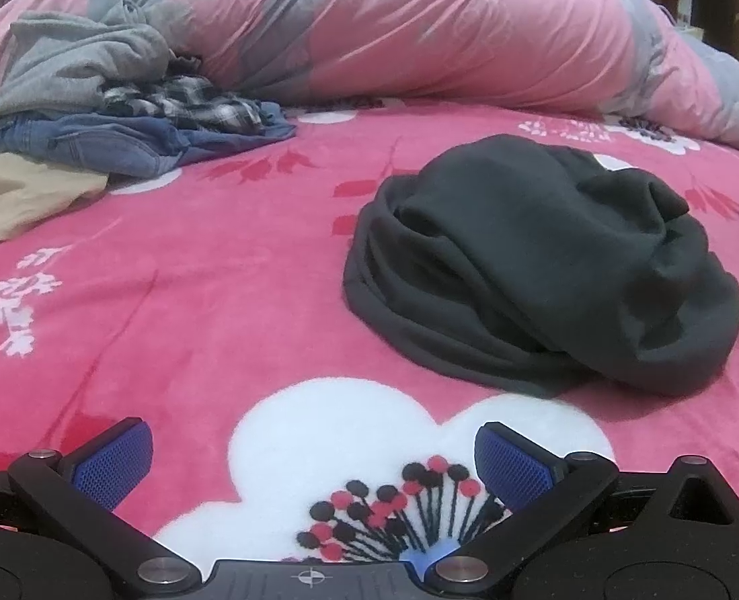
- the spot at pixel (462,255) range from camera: 27.4 centimetres
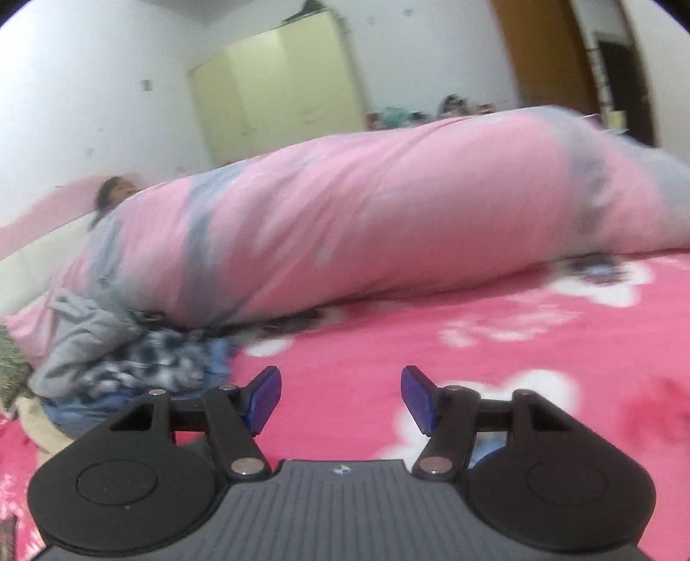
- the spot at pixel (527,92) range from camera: 137.8 centimetres
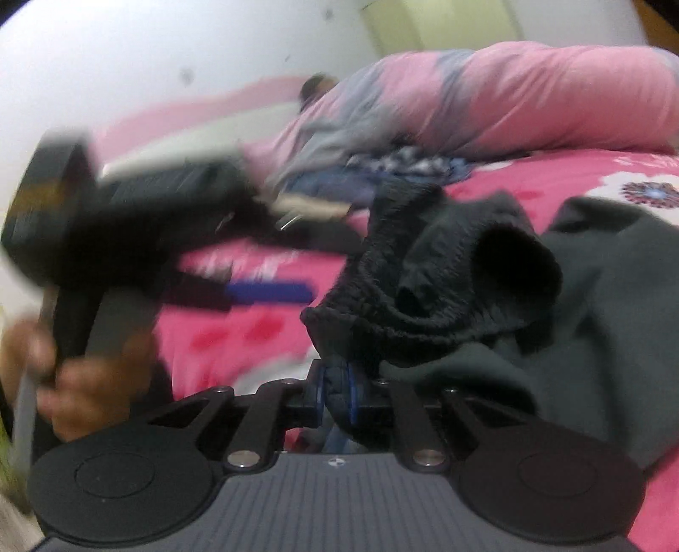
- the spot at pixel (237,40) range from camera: 109.6 centimetres
